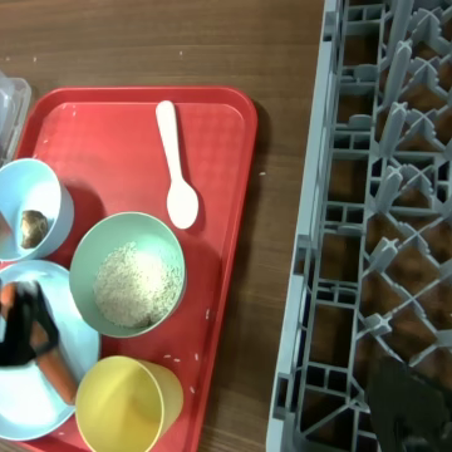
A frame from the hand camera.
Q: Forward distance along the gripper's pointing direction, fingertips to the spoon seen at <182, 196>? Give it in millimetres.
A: Projected onto the approach axis, the distance from the fingertips to the spoon seen at <182, 196> comes to 328 millimetres.
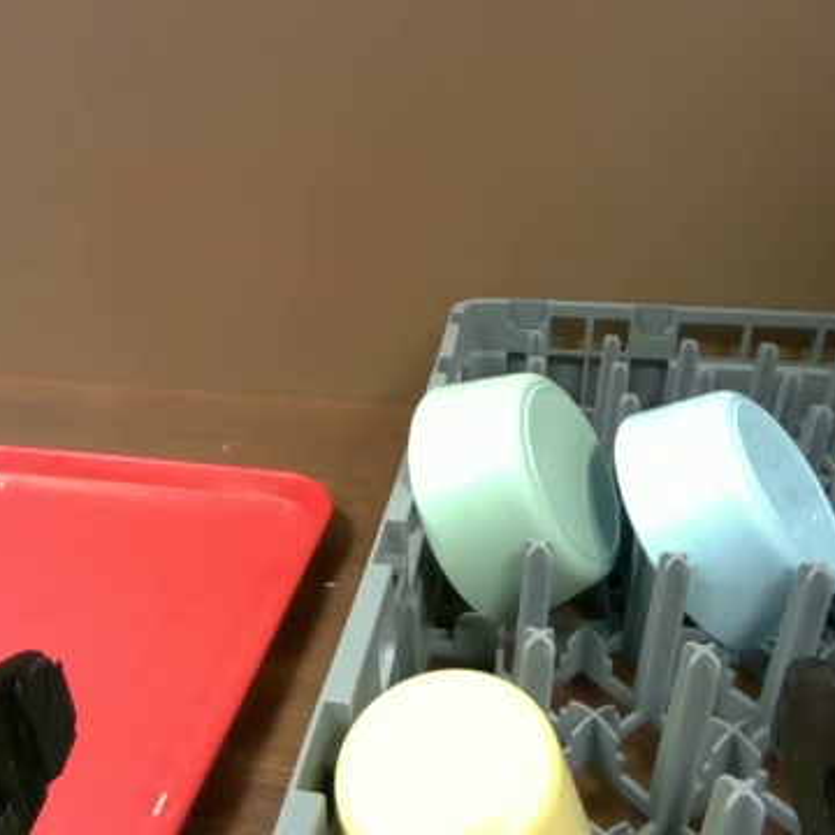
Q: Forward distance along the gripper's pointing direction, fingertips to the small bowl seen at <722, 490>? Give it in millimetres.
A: Projected onto the approach axis, the distance from the fingertips to the small bowl seen at <722, 490> comes to 190 millimetres.
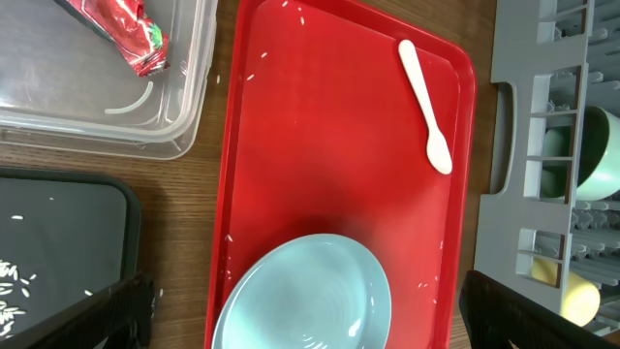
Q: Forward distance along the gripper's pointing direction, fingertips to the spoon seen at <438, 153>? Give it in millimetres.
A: Projected onto the approach axis, the distance from the fingertips to the spoon seen at <438, 153> comes to 274 millimetres.
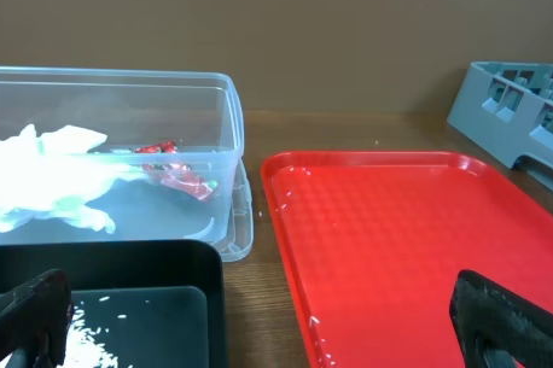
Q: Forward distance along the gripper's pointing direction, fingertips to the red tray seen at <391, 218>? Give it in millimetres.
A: Projected onto the approach axis, the distance from the fingertips to the red tray seen at <391, 218> comes to 264 millimetres.
